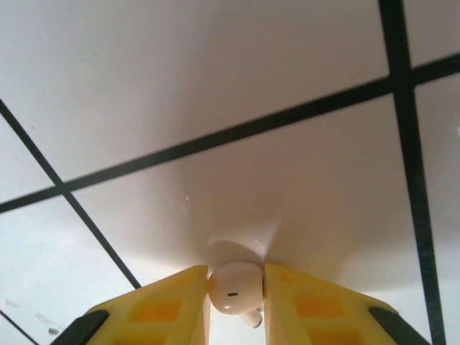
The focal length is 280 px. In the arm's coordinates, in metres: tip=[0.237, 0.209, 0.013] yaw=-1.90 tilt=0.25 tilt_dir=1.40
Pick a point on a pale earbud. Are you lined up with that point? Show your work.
Pale earbud: at (235, 290)
Going straight down, the gripper lands at: (236, 280)
Gap right in the image ≈ 0.001 m
Gap up in the image ≈ 0.000 m
Image right, in the arm's axes = (cos(yaw), sin(yaw)) = (cos(-1.90), sin(-1.90)) = (-0.323, -0.946)
Image up, in the arm's axes = (-sin(yaw), cos(yaw)) = (0.946, -0.323)
Move = gap right × image right + gap up × image up = 0.001 × (-0.323, -0.946) + 0.000 × (0.946, -0.323) = (0.000, -0.001) m
Target = tip + move = (0.237, 0.209) + (0.000, -0.001) = (0.237, 0.208) m
Distance to move = √(0.000² + (-0.001)²) = 0.001 m
Lined up (within 0.02 m)? 0.001 < 0.02, so yes
